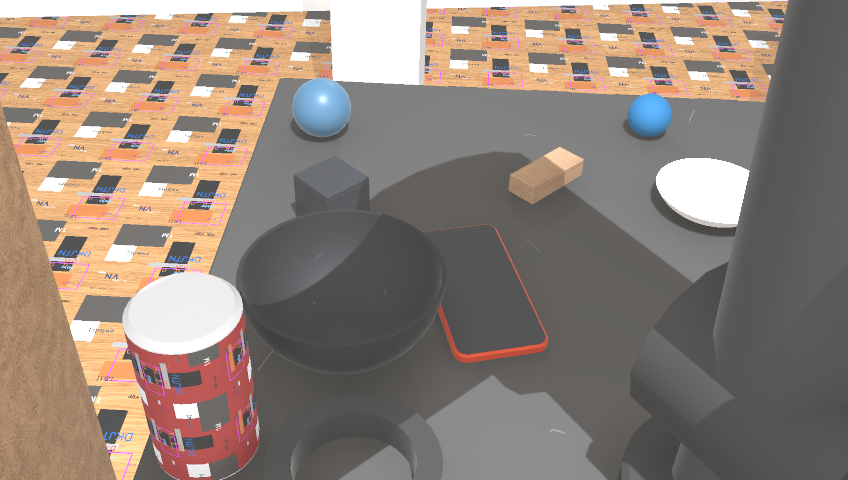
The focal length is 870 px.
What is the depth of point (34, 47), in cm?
293.2
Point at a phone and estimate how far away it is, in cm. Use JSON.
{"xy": [484, 297], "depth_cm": 67.2}
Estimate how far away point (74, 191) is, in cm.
229.9
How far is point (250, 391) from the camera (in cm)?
52.7
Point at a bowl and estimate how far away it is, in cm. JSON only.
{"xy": [704, 190], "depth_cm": 80.2}
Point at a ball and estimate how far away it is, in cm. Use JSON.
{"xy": [649, 115], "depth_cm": 85.1}
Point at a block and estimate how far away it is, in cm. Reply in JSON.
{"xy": [545, 175], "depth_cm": 78.6}
